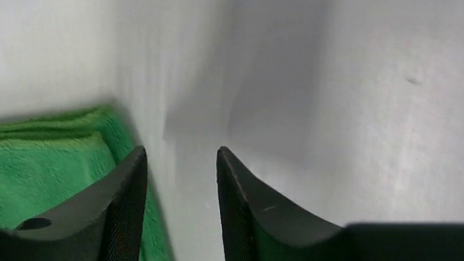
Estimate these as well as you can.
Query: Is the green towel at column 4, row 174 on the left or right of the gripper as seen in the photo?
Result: Left
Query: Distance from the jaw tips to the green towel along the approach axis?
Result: Approximately 0.7 in
